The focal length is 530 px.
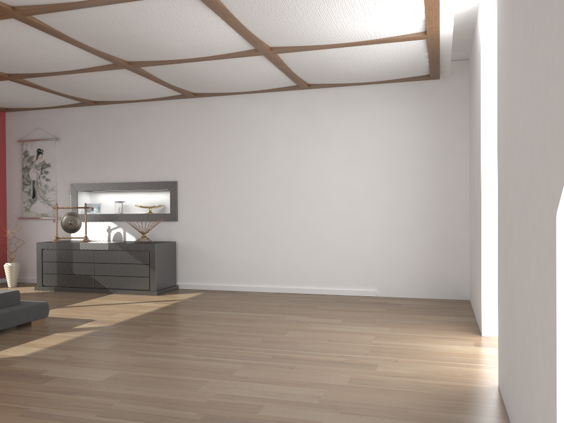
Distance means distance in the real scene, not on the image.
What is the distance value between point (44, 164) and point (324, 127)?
394cm

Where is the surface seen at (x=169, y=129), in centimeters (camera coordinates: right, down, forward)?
(-144, -104, 674)

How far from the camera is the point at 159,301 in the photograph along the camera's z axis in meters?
5.77

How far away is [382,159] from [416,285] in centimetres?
147

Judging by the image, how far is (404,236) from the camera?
591 centimetres

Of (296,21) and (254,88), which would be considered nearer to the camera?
(296,21)

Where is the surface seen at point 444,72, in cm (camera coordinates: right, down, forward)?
(169, -144, 549)

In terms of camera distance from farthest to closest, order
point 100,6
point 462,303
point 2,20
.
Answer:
1. point 462,303
2. point 2,20
3. point 100,6

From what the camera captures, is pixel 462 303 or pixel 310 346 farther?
pixel 462 303

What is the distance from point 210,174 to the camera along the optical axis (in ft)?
21.6

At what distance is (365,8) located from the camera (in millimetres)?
3548

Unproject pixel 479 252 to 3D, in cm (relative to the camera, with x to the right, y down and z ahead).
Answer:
(160, 33, 426)

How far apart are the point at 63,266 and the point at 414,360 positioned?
4749 mm

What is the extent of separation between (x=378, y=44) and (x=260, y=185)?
2.48m

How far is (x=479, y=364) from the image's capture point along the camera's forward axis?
333 centimetres

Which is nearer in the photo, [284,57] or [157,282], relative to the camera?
[284,57]

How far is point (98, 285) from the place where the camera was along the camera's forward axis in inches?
252

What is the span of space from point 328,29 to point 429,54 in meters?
1.25

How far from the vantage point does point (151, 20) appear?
3758mm

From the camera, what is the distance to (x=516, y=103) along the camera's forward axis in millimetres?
2207

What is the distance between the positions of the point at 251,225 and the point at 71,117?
297cm

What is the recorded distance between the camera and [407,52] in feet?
15.2

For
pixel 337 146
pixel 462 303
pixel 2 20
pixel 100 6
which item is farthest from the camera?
pixel 337 146
